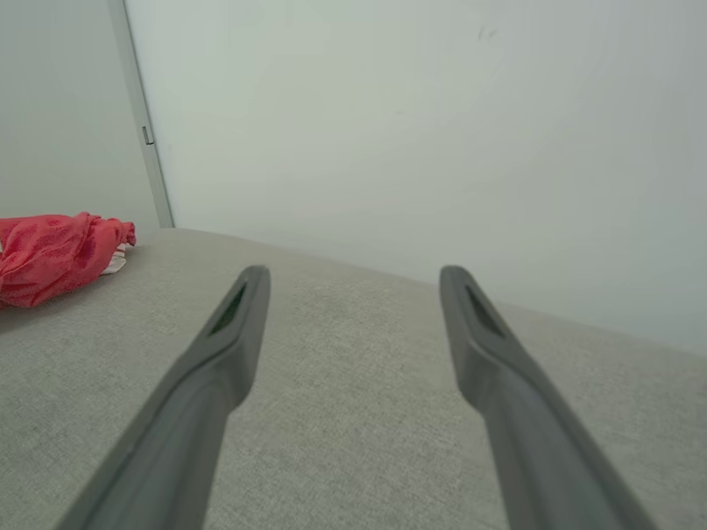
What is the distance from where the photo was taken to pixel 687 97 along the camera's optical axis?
415mm

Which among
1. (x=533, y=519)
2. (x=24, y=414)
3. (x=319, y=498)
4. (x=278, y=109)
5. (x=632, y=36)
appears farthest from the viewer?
(x=278, y=109)

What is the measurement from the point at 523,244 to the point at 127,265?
1.618 ft

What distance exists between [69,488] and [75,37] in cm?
76.4

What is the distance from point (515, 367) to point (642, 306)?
0.529m

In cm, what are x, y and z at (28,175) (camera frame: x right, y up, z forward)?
(-54.2, 14.9, 69.2)

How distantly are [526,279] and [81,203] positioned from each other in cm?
77.2

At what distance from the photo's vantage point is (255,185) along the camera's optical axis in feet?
2.542

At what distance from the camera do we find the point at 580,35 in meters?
0.445

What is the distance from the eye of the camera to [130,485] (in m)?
0.059

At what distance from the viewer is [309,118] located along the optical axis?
660mm

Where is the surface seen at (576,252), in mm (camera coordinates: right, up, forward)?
(271, 15, 523)

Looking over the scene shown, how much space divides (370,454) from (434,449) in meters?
0.038

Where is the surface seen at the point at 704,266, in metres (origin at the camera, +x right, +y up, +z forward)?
(0.379, -0.002, 0.457)

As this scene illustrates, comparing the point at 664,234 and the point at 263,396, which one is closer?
the point at 263,396

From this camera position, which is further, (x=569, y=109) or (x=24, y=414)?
(x=569, y=109)

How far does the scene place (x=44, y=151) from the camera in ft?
2.308

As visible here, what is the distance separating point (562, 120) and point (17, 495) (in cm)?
57.5

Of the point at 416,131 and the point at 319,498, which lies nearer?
the point at 319,498

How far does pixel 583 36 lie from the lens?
17.47 inches

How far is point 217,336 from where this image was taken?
8.5 cm

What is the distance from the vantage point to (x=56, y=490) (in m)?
0.236

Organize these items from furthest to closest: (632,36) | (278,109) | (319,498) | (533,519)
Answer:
1. (278,109)
2. (632,36)
3. (319,498)
4. (533,519)
